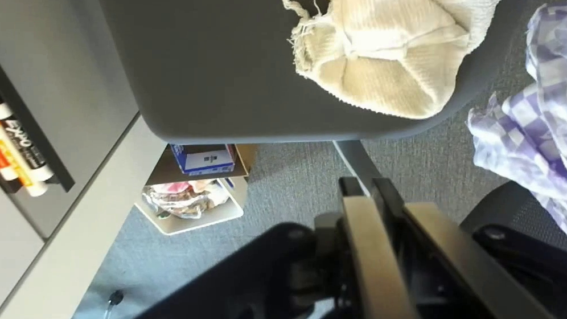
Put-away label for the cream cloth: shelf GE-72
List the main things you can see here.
Cream cloth, checkered cloth, dark seat, markers, boxes, carpet, gripper
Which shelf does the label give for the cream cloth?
The label says the cream cloth goes on shelf GE-72.
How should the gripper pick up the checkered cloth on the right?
Pinch a raised fold of the fabric and lift it slowly so it doesn't snag.
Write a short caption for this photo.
A robot gripper reaches down beside a dark seat in a carpeted room.
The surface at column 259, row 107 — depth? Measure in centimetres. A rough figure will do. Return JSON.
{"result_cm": 57}
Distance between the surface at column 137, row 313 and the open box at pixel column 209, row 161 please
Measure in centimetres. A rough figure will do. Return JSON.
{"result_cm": 176}
